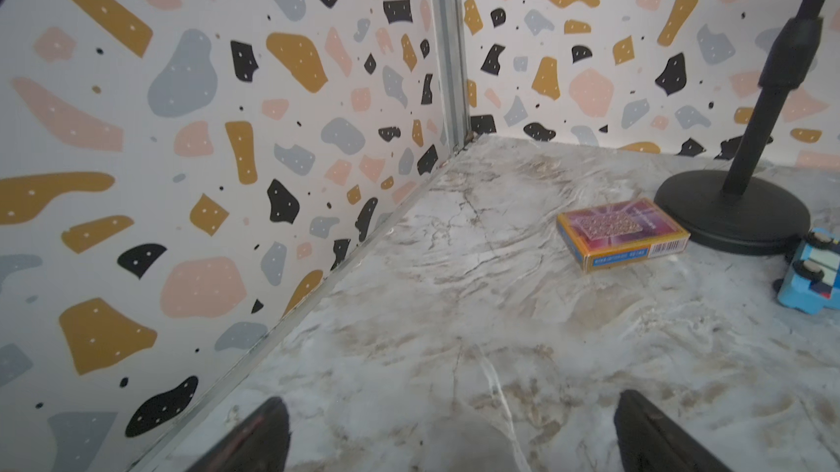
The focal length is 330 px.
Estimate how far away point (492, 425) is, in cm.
19.6
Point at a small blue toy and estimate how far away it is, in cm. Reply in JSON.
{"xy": [823, 282], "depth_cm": 22.2}
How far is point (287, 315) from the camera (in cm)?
34.8
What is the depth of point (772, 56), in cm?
24.3
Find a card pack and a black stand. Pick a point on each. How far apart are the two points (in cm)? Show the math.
Card pack: pixel (621, 233), depth ≈ 28.4 cm
Black stand: pixel (731, 218), depth ≈ 28.2 cm
Difference in the image plane ≈ 9.3 cm
Depth difference = 28.4 - 28.2 = 0.2 cm
Distance = √(difference in the image plane² + depth difference²) = √(9.3² + 0.2²) = 9.3 cm
